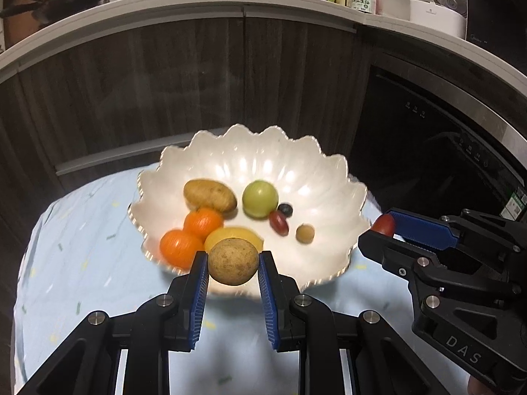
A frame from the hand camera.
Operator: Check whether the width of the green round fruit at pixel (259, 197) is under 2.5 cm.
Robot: no
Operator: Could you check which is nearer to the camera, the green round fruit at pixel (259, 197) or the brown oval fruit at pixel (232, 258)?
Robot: the brown oval fruit
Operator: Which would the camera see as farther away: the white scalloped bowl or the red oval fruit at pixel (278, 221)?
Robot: the white scalloped bowl
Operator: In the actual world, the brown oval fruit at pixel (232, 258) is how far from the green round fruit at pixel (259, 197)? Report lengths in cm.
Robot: 17.9 cm
